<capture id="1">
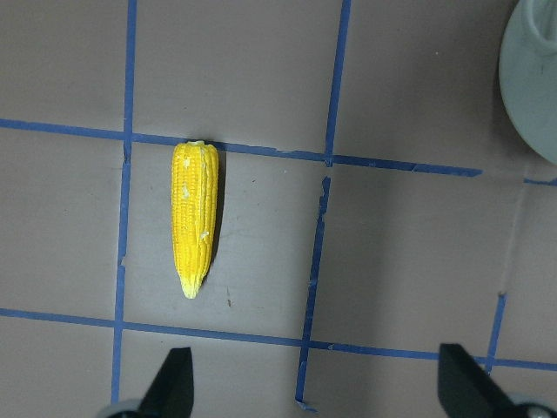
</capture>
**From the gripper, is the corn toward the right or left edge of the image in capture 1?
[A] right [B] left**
[B] left

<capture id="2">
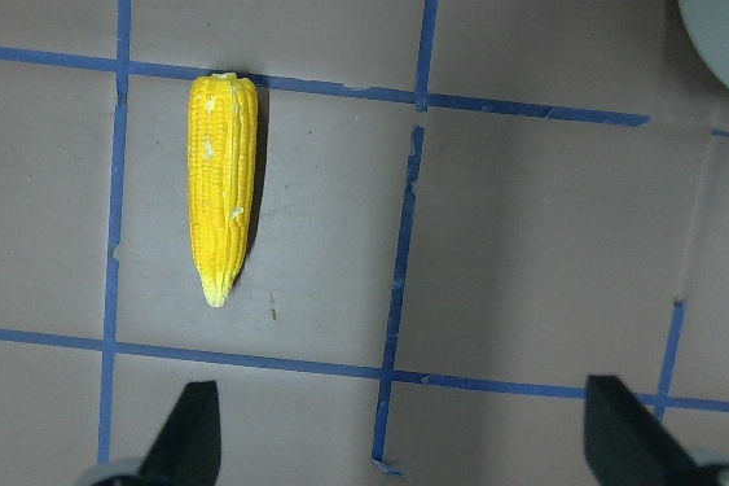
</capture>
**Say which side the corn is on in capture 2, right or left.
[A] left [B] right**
[A] left

